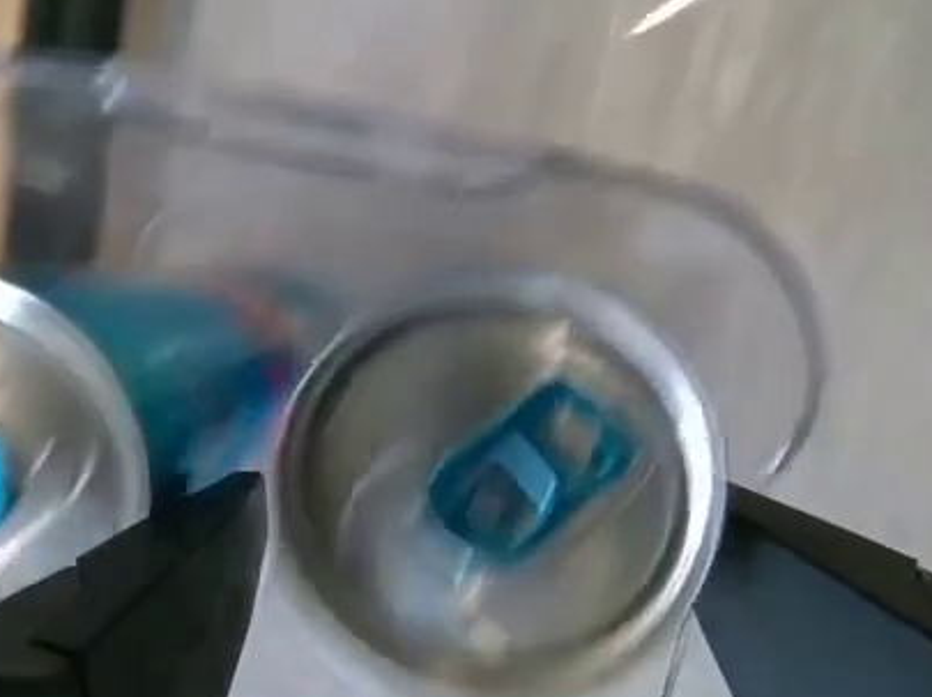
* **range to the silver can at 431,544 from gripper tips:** 0.01 meters.
